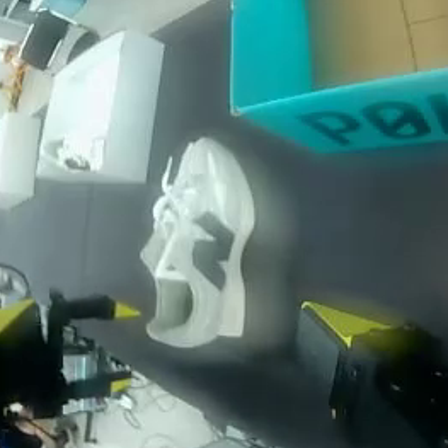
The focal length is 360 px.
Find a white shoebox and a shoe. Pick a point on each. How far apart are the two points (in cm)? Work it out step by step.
White shoebox: at (80, 138), depth: about 75.4 cm
Shoe: at (203, 215), depth: about 45.4 cm
Offset across the image: about 27.1 cm
Depth offset = 75.4 - 45.4 = 30.0 cm
Straight-line distance = sqrt(offset across the image^2 + depth offset^2) = sqrt(27.1^2 + 30.0^2) = 40.4 cm
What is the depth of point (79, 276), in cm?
84.2
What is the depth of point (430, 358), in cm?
25.6
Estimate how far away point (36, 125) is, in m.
1.287
